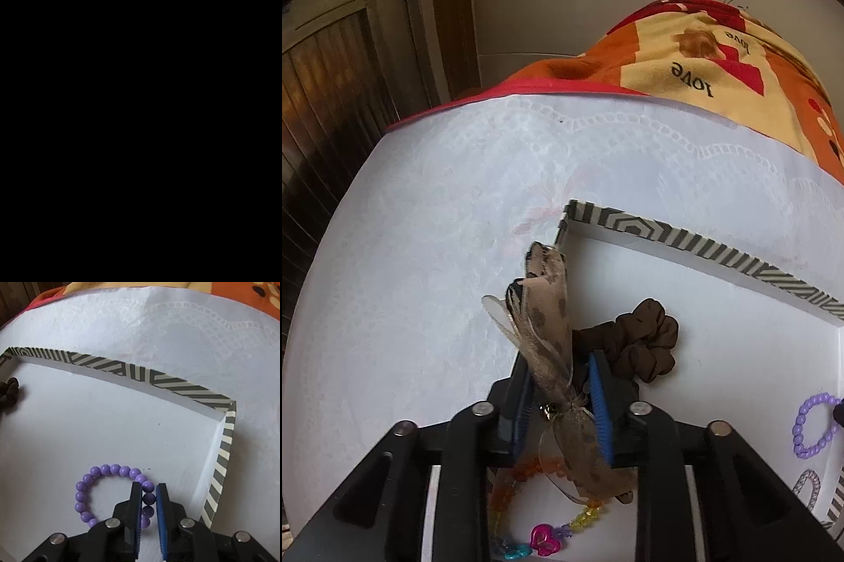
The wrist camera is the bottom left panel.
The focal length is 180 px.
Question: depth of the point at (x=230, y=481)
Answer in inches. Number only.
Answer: 5.6

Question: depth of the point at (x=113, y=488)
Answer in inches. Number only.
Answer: 5.6

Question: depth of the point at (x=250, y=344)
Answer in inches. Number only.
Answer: 7.2

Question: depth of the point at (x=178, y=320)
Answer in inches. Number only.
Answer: 7.8

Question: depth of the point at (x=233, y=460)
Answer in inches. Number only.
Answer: 6.0

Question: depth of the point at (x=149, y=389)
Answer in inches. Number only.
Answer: 7.1

